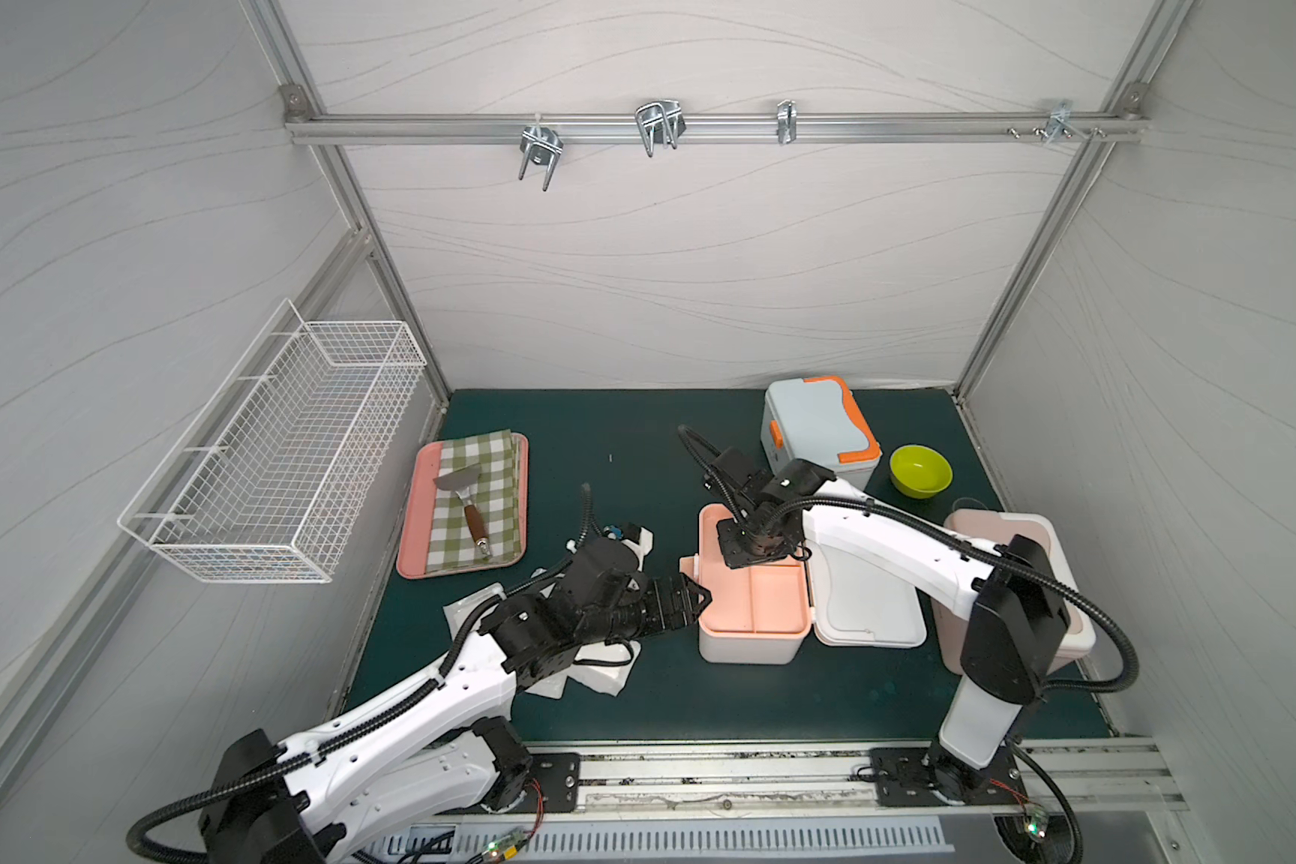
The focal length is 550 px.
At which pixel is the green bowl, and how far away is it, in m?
(917, 470), 1.086 m
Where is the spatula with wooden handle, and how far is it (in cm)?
(469, 475), 108.2 cm
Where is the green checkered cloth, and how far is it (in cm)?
(496, 494), 105.0 cm
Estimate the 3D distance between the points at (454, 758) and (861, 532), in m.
0.509
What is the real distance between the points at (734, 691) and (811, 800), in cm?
17.0
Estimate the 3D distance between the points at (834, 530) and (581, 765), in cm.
52.2
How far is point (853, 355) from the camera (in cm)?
120.0
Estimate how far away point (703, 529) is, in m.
0.864
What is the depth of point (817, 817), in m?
0.732
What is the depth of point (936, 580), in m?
0.492
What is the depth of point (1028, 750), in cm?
79.2
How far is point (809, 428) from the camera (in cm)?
97.9
